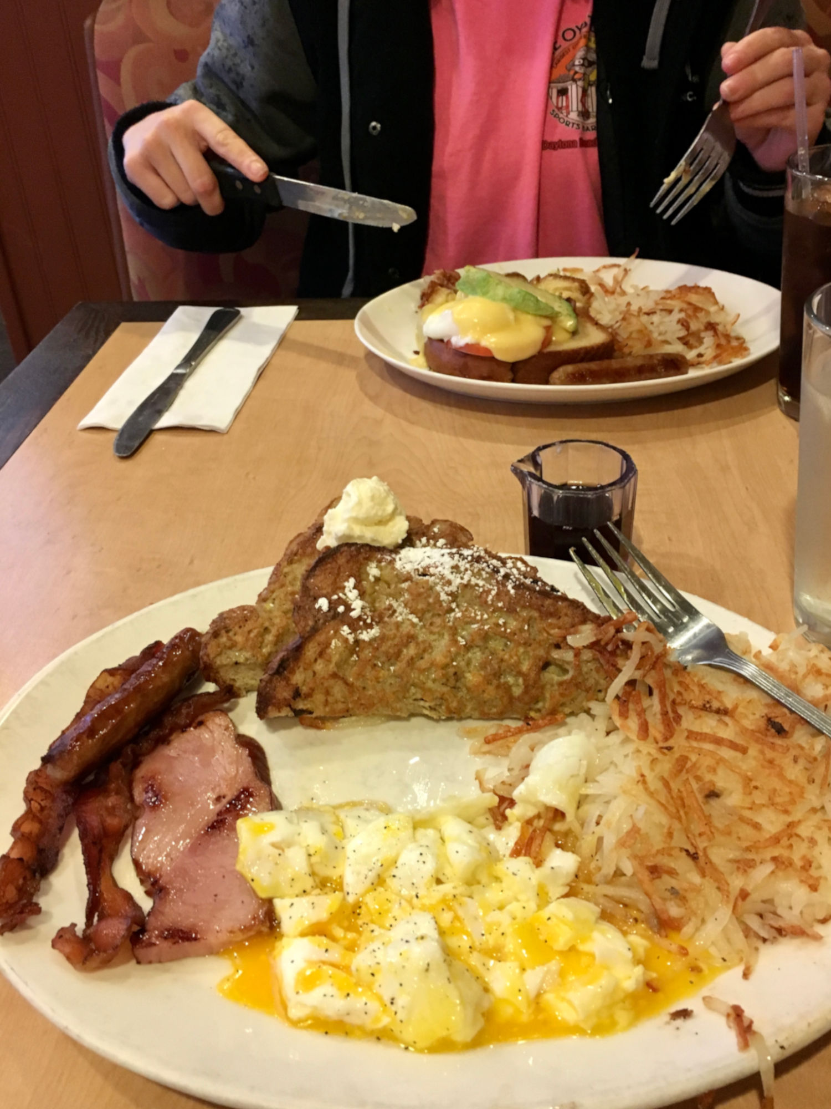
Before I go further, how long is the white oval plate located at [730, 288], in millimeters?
close to 260 mm
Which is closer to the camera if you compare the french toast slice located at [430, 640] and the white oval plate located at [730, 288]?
The french toast slice, by the look of it.
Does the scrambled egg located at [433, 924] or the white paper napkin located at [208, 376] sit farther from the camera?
The white paper napkin.
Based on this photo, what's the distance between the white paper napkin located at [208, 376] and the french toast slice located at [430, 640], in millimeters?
Somewhere around 324 mm.
